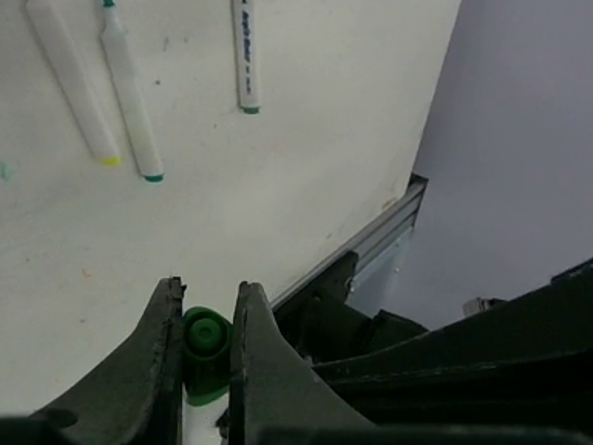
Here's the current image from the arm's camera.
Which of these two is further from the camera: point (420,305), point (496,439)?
Of point (420,305) and point (496,439), the one farther from the camera is point (420,305).

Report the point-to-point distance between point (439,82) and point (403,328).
The estimated distance from point (403,328) to point (439,82) is 34.3 centimeters.

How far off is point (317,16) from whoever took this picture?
From the viewpoint of this photo, point (317,16) is 41.3 centimeters away.

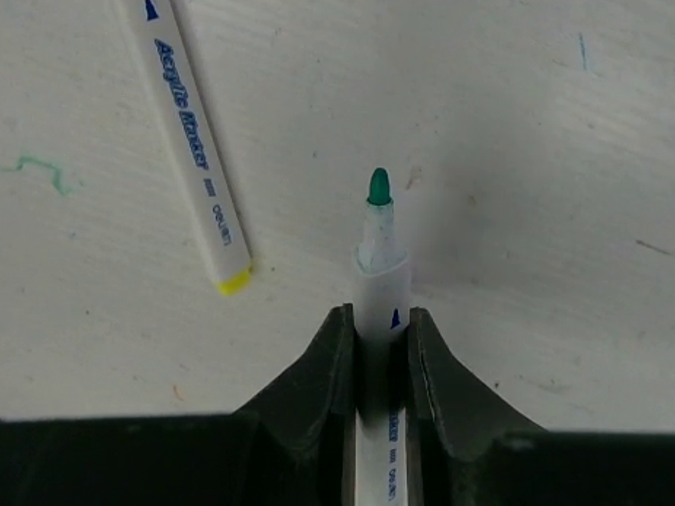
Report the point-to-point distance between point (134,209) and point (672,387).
The estimated distance from point (672,387) to point (134,209) is 16.7 centimeters.

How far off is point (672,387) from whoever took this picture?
From the viewpoint of this photo, point (672,387) is 16.4 centimeters away.

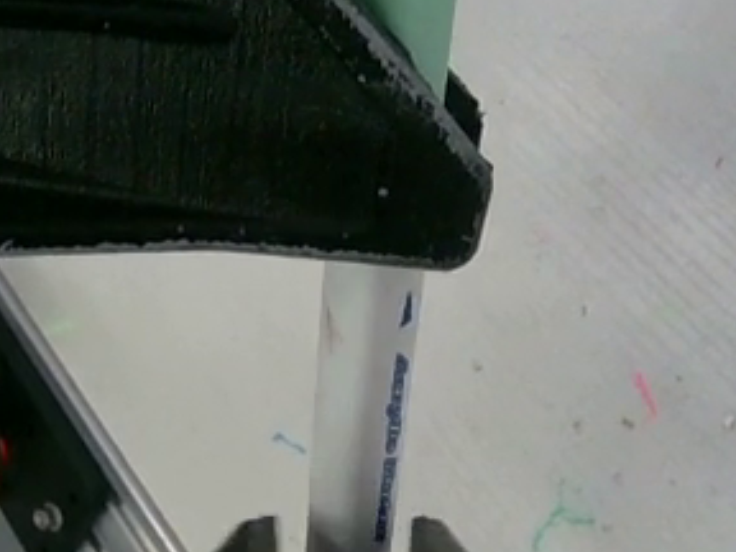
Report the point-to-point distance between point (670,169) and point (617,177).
The estimated distance from point (617,177) to point (670,169) is 1.5 centimeters.

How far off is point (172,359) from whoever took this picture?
From the viewpoint of this photo, point (172,359) is 40.1 centimeters away.

